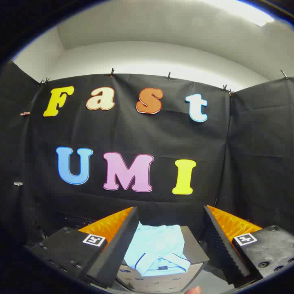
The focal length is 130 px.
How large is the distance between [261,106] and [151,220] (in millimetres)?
1309

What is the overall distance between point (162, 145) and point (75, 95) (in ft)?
2.980

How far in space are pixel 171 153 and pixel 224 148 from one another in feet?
1.552

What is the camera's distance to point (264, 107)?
651 mm

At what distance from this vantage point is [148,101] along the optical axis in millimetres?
1007

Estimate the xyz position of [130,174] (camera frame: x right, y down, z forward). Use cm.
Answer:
(-12.3, 21.4, 91.5)

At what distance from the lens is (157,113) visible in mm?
1000

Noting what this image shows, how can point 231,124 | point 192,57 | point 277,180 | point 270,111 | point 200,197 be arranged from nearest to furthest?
1. point 277,180
2. point 270,111
3. point 200,197
4. point 231,124
5. point 192,57

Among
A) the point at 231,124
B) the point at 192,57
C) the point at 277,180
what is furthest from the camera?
the point at 192,57

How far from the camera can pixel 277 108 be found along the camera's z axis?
1.747 ft

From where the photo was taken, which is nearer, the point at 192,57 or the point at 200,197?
the point at 200,197

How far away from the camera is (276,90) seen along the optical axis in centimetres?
52.8

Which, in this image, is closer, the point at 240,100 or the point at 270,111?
the point at 270,111

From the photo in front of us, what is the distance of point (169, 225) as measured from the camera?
865 millimetres

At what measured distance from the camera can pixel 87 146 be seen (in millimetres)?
921

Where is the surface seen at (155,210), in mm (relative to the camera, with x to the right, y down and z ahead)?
(46, 528, 882)

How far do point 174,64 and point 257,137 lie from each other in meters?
1.521

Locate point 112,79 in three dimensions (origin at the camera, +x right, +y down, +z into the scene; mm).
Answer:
(-334, -675, 1024)

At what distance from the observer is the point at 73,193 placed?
0.851 metres

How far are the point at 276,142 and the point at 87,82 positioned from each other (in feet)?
5.127

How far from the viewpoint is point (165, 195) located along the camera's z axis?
2.970 ft

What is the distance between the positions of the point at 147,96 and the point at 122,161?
24.12 inches

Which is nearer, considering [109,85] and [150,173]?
[150,173]
